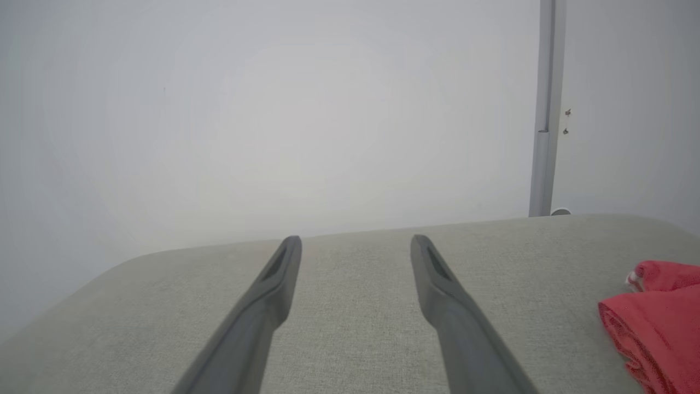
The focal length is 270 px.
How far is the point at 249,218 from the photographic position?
0.71m

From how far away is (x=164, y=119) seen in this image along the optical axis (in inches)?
24.35

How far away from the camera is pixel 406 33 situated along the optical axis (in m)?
0.50

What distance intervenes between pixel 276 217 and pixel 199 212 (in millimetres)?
216

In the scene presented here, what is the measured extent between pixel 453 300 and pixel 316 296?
28.9cm

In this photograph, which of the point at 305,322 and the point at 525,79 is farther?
the point at 525,79

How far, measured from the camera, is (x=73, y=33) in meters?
0.54

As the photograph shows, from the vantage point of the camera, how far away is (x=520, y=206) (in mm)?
600

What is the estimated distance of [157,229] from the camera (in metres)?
0.76

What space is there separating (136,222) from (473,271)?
880 millimetres

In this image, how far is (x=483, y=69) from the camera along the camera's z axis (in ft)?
1.65

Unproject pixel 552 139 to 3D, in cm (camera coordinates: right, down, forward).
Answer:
(41.3, -11.2, 54.1)

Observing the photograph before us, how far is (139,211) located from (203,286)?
505 millimetres

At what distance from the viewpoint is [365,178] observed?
62.6 cm

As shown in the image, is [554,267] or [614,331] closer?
[614,331]

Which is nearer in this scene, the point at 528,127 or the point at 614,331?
the point at 614,331

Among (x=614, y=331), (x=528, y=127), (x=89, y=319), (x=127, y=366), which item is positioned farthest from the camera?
(x=528, y=127)

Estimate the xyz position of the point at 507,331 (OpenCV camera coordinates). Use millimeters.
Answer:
(145, 127, 243)

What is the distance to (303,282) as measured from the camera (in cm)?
36.7

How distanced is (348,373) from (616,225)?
0.42 meters

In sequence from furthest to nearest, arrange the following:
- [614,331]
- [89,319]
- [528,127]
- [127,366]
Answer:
[528,127]
[89,319]
[127,366]
[614,331]

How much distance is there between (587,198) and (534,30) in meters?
0.38

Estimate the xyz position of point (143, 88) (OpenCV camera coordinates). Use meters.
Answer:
(-0.468, -0.240, 0.592)
